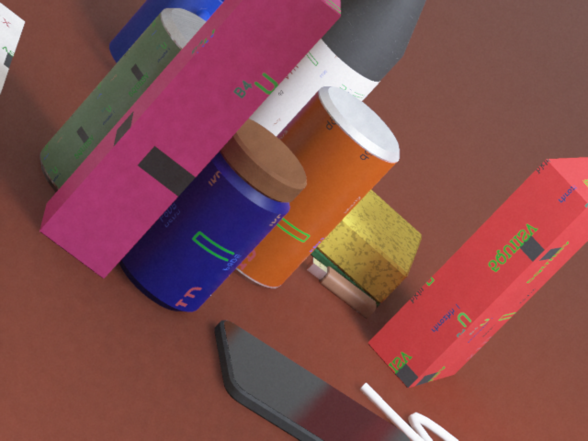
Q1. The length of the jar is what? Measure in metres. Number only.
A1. 0.1

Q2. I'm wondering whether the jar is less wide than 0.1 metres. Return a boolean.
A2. True

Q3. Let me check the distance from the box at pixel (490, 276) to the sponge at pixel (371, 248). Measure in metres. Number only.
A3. 0.1

